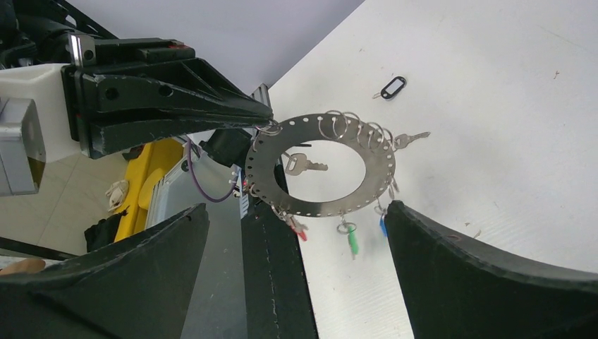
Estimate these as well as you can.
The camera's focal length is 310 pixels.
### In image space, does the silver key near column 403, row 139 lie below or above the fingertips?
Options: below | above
above

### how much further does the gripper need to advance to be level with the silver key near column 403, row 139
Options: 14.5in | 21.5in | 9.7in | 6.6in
9.7in

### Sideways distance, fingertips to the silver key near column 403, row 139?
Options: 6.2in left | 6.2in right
6.2in right

